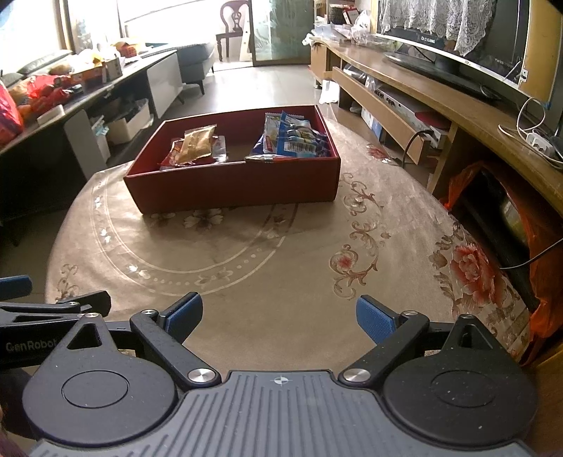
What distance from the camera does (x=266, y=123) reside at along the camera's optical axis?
1.099 feet

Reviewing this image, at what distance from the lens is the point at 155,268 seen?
0.278 meters

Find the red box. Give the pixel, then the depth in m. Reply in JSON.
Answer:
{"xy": [239, 185], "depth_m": 0.310}

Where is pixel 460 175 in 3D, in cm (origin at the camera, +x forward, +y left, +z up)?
(38.8, -32.5, 11.2)

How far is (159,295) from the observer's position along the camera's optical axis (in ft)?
0.838

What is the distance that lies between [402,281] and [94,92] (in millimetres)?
948

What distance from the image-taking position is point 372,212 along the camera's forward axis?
322 millimetres

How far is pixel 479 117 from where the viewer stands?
1.028 ft

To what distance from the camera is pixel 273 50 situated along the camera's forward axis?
7.293 ft

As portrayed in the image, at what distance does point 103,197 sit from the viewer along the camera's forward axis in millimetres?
376

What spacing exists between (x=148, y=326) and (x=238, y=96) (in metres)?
1.739

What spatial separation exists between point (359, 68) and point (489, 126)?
0.396 meters

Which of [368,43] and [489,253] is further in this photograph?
[368,43]

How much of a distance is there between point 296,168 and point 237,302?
16.1 centimetres

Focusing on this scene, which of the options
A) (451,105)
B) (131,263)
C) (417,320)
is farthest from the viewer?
(451,105)

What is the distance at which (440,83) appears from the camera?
0.479 m

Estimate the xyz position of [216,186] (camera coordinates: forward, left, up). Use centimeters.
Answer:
(31.0, 7.9, 6.2)

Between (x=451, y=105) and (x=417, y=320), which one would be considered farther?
(x=451, y=105)
